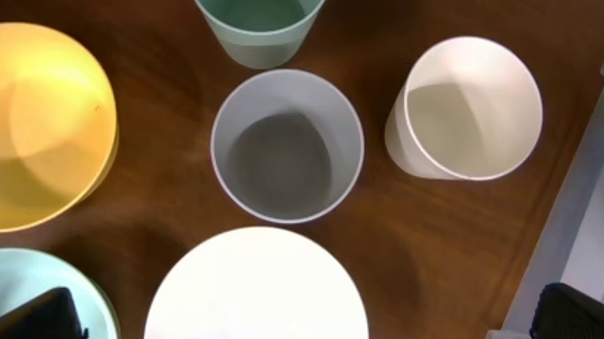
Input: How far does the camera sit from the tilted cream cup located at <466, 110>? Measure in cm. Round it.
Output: It's about 31 centimetres away.
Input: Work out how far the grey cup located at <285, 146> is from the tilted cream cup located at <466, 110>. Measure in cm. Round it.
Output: It's about 12 centimetres.
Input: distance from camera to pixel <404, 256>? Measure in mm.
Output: Close to 317 millimetres.
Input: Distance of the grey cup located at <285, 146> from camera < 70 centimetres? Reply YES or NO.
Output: YES.
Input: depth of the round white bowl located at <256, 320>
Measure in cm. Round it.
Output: That's 30 centimetres.
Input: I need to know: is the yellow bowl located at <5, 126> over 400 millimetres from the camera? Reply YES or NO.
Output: NO.
